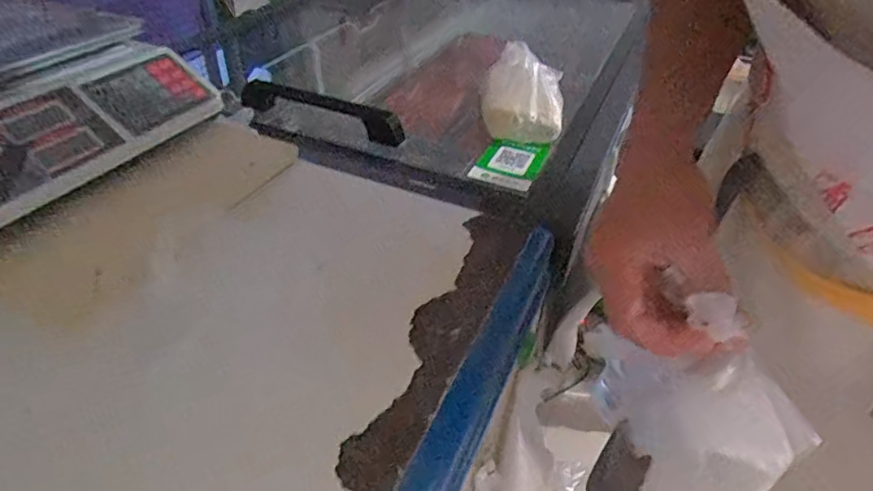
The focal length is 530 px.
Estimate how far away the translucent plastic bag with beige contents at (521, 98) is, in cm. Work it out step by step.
Endpoints: (522, 41), (523, 143)
Real span ≈ 14.3 cm
Apparent span = √((523 − 522)² + (143 − 41)²) = 102 px
Depth = focal length × real span ÷ apparent span = 530 × 14.3 ÷ 102 = 74.3 cm
